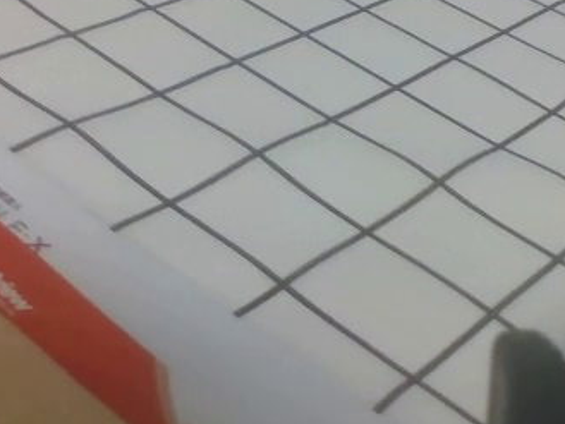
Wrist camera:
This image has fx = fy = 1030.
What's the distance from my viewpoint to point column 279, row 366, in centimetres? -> 26.5 centimetres
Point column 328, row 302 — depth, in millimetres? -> 290 millimetres
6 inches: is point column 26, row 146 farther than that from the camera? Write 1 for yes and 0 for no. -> 1
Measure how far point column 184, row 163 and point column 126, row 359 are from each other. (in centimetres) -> 10.7 centimetres
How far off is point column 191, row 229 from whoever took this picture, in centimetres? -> 30.7 centimetres
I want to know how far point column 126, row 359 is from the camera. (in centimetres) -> 23.7 centimetres
